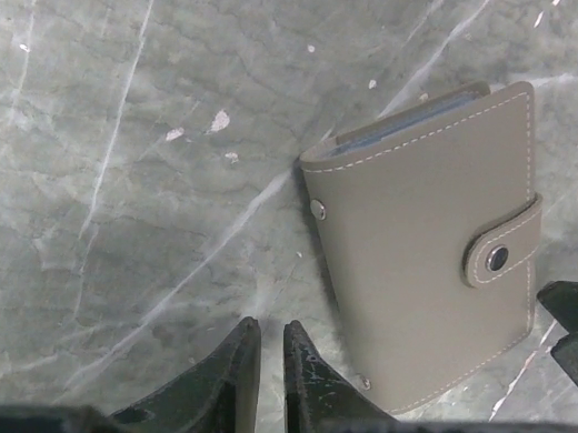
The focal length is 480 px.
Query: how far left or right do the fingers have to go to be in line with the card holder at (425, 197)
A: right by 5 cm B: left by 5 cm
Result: A
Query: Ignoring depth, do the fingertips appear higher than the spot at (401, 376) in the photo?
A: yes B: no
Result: A
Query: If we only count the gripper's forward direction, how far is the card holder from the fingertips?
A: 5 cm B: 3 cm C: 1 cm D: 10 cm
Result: B
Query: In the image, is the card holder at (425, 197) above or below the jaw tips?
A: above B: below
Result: A
